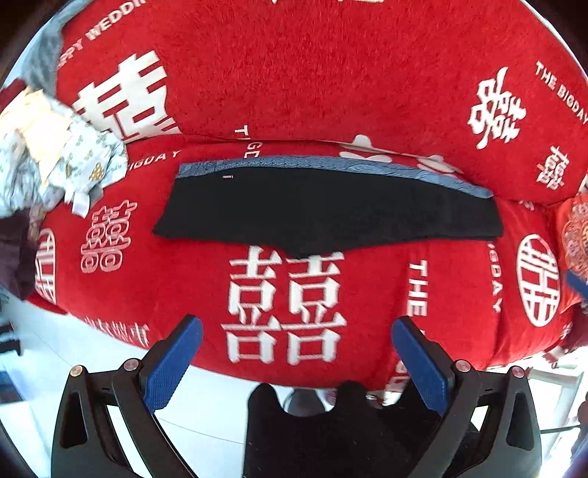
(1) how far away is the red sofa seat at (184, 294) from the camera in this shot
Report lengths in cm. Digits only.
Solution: 36.8
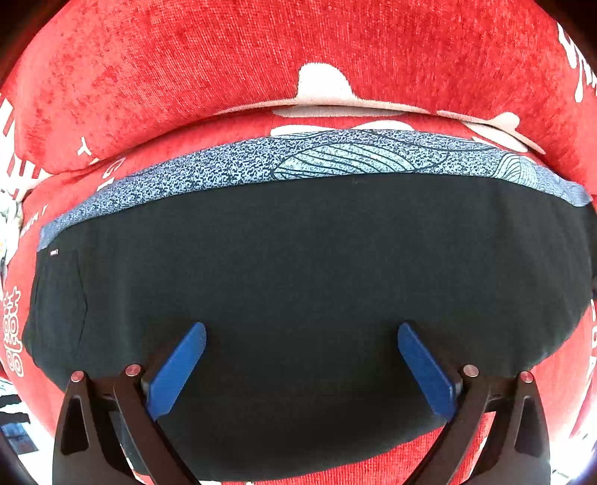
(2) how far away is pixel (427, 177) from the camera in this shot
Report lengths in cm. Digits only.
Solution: 13.3
